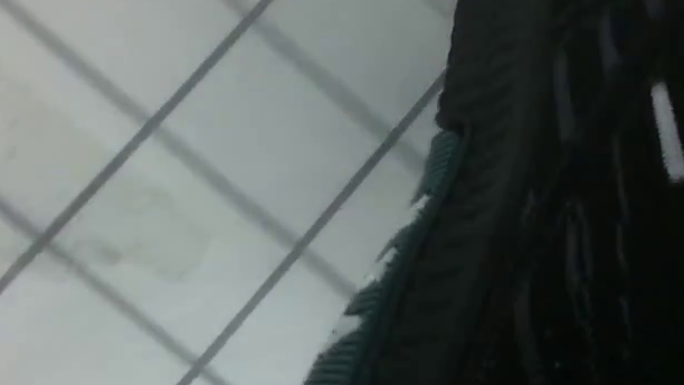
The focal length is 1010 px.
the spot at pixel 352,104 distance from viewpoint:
10.7in
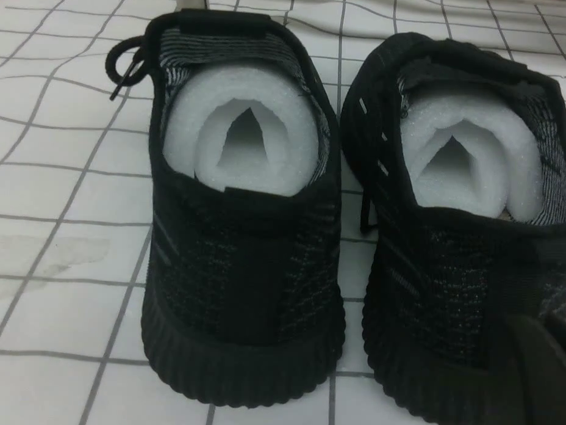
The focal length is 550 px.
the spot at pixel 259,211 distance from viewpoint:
6.5in
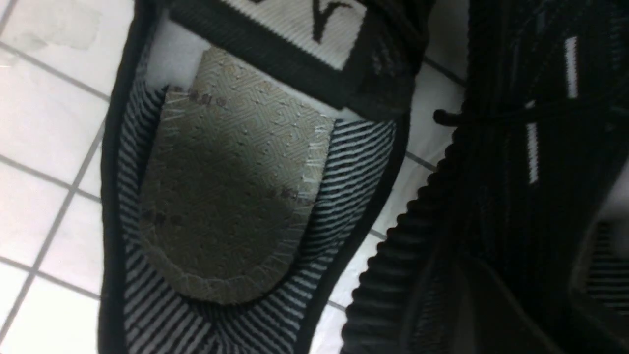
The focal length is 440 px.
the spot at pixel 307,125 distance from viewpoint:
6.8in
